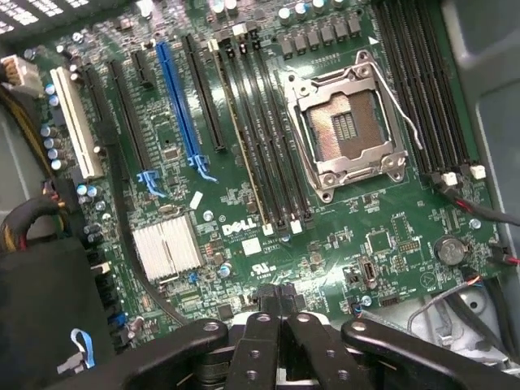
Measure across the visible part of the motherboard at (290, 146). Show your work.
Real size ≈ 31.2 cm
Opposite edges: (81, 206), (462, 98)
Size in pixels = √((462 − 81)² + (206 − 98)²) = 396 px
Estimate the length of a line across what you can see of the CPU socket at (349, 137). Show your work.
Real size ≈ 8.4 cm
Opposite edges: (331, 72), (362, 180)
Size in pixels = √((362 − 331)² + (180 − 72)²) = 112 px
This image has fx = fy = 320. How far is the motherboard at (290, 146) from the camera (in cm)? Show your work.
Distance = focal length × real size / size in pixels = 320 × 31.2 / 396 = 25.2 cm
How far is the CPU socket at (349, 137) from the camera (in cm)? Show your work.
Distance = focal length × real size / size in pixels = 320 × 8.4 / 112 = 24.0 cm
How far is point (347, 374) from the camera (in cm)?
7.6
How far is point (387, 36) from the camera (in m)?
0.238
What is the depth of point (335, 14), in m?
0.241
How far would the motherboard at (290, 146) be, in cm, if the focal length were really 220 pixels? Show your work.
Distance = focal length × real size / size in pixels = 220 × 31.2 / 396 = 17.3 cm
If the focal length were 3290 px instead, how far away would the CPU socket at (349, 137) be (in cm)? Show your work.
Distance = focal length × real size / size in pixels = 3290 × 8.4 / 112 = 246.8 cm
